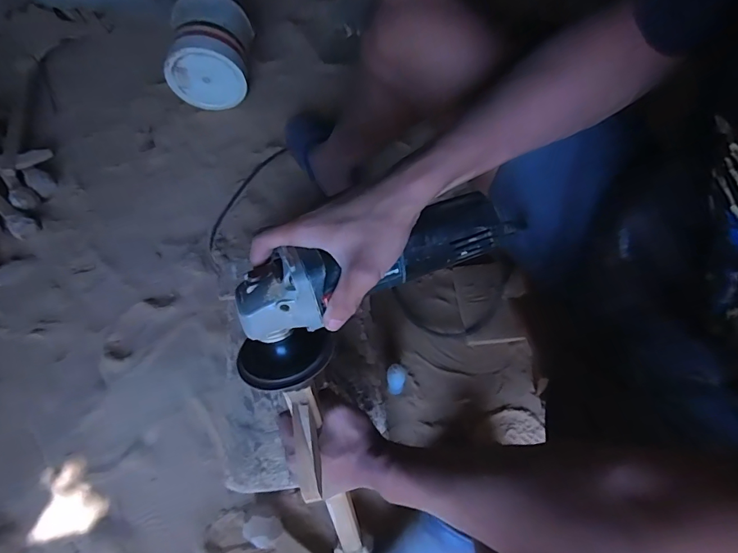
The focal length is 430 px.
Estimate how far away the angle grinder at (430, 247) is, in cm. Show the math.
Endpoints: (236, 364), (481, 192)
Real size ≈ 26.9 cm
Size in pixels = √((481 - 236)² + (364 - 192)²) = 299 px
Depth = focal length · real size / size in pixels = 430 · 26.9 / 299 = 38.7 cm
